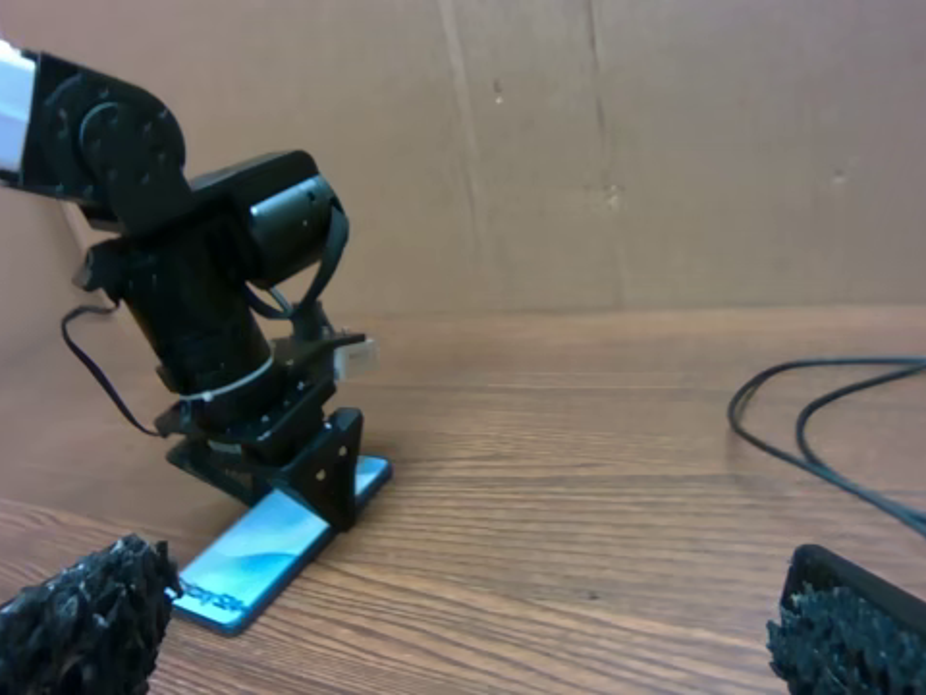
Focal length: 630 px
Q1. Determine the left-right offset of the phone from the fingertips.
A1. left: 146 mm

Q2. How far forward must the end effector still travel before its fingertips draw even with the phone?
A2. 222 mm

